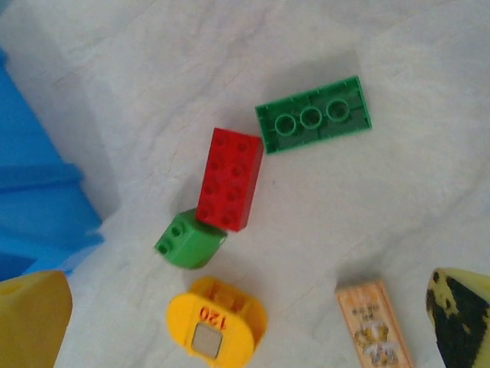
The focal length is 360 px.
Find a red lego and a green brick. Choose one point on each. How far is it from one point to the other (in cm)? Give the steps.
Red lego: pixel (234, 159), depth ≈ 23.4 cm
Green brick: pixel (331, 111), depth ≈ 21.4 cm
Difference in the image plane ≈ 6.4 cm
Depth difference = 23.4 − 21.4 = 2.0 cm
Distance = √(difference in the image plane² + depth difference²) = √(6.4² + 2.0²) = 6.7 cm
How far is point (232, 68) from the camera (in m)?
0.255
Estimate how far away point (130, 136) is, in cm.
28.5
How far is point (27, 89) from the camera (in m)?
0.321
